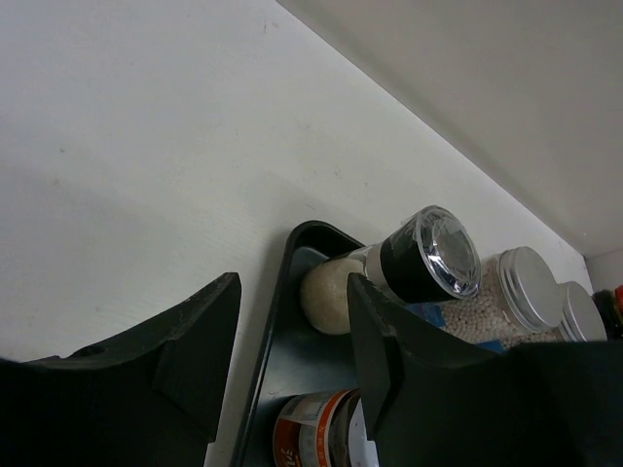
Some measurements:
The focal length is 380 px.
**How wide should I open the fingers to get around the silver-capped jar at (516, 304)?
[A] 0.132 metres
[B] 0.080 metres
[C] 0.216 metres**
[B] 0.080 metres

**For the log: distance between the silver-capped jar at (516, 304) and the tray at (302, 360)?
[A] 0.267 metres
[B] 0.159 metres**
[B] 0.159 metres

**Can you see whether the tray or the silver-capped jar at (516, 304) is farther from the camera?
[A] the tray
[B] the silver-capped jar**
[A] the tray

